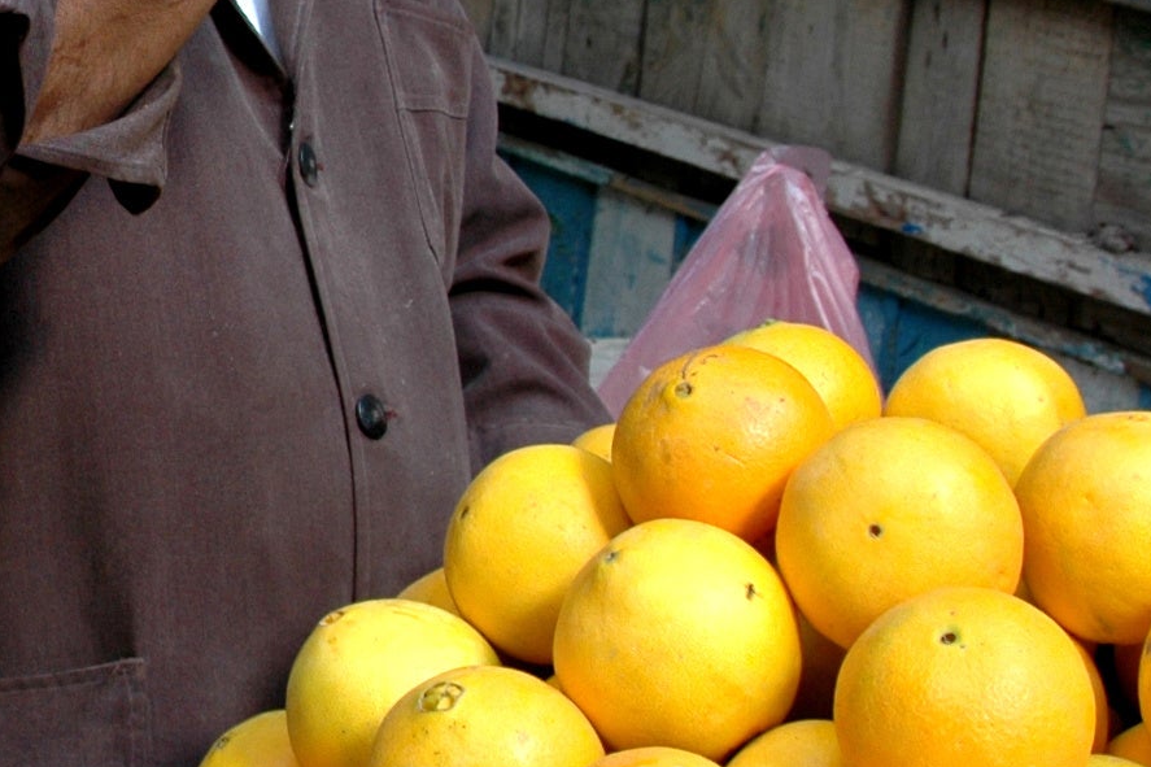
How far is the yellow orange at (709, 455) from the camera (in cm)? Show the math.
Edges: (615, 431), (831, 431)
Real size ≈ 12.9 cm
Size in the image = 831 - 615 = 216 px
Focal length ≈ 2390 px
Distance = focal length · real size / size in the image = 2390 · 12.9 / 216 = 142.7 cm
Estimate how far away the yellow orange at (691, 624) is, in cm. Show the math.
Edges: (552, 637), (798, 637)
Real size ≈ 13.3 cm
Size in the image = 798 - 552 = 246 px
Distance = focal length · real size / size in the image = 2390 · 13.3 / 246 = 129.2 cm
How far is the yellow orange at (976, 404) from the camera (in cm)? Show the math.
Edges: (886, 403), (1086, 415)
Real size ≈ 12.5 cm
Size in the image = √((1086 - 886)² + (415 - 403)²) = 200 px
Distance = focal length · real size / size in the image = 2390 · 12.5 / 200 = 149.4 cm
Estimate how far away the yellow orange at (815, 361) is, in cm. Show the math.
Edges: (760, 323), (880, 416)
Real size ≈ 10.1 cm
Size in the image = √((880 - 760)² + (416 - 323)²) = 152 px
Distance = focal length · real size / size in the image = 2390 · 10.1 / 152 = 158.8 cm
